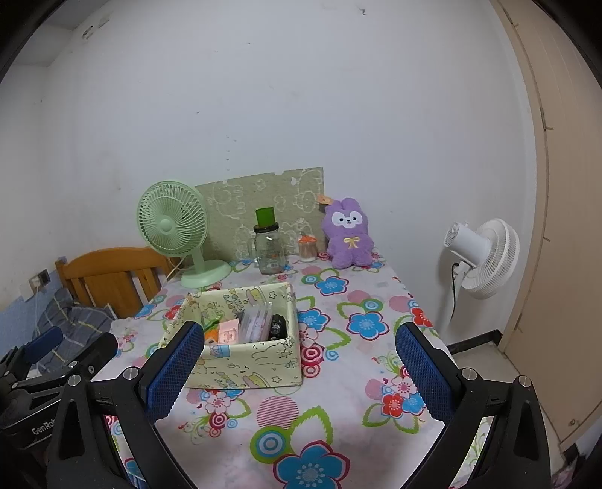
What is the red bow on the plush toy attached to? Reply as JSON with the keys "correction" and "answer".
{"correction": "The bow is yellow, not red.", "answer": "It is on the front of the plush toy, below its face."}
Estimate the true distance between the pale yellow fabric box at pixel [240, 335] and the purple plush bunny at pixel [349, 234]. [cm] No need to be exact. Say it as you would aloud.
Forty-two centimetres
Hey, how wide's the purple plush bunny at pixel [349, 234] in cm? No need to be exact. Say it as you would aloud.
Thirteen centimetres
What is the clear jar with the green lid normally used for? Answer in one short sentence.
It is normally used to hold drinks or other contents.
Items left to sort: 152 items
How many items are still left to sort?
152 items
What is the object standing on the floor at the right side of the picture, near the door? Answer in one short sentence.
It is a white fan.
